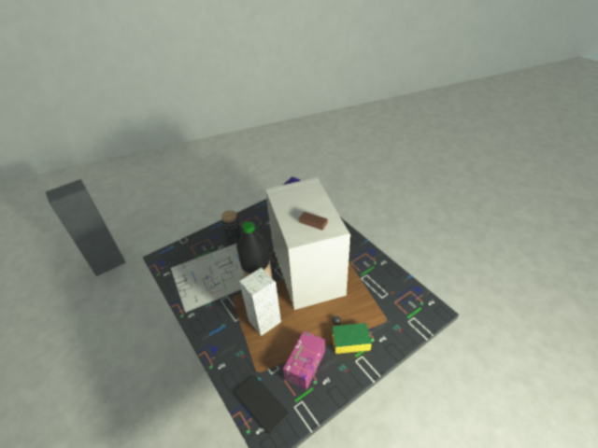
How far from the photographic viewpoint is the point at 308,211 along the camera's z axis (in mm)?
1139

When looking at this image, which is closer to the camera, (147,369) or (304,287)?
(304,287)

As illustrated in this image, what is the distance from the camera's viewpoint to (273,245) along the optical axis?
138.9 cm

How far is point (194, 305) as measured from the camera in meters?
1.255

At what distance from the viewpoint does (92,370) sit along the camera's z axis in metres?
1.807

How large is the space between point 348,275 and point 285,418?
0.503 metres

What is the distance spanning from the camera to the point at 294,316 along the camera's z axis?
1.205m

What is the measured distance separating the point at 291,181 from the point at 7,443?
62.57 inches

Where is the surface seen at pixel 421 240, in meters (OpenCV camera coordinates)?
(0.737, 0.098, 2.313)

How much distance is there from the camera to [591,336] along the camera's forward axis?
1.815 meters

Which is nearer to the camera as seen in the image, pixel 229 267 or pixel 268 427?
pixel 268 427

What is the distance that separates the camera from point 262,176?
2.852 m

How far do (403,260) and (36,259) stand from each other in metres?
2.190

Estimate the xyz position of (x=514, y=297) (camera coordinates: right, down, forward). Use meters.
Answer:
(1.112, 0.379, 1.992)

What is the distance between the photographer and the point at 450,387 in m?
1.672

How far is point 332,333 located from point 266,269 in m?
0.273

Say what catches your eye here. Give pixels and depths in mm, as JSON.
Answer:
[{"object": "jar", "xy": [231, 223], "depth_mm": 1421}, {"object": "sponge", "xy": [350, 338], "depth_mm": 1098}, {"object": "box", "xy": [305, 360], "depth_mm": 1027}]
